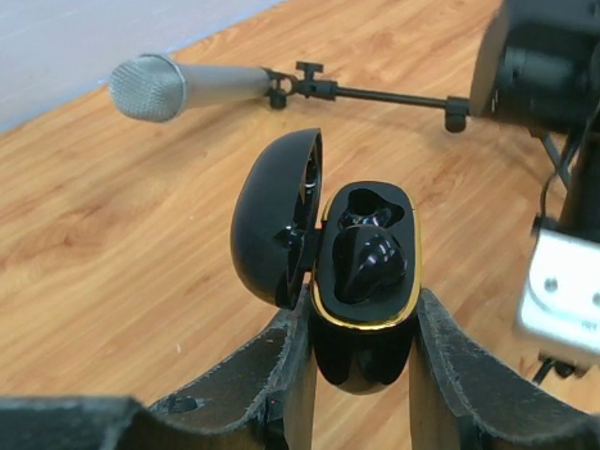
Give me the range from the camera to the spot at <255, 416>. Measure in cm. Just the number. 7.0
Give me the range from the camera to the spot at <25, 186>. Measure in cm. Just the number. 52.5
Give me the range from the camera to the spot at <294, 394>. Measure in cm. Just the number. 8.3
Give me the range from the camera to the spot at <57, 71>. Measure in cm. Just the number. 57.4
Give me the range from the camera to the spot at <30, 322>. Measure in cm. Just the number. 44.3
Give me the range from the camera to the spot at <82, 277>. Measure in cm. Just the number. 46.8
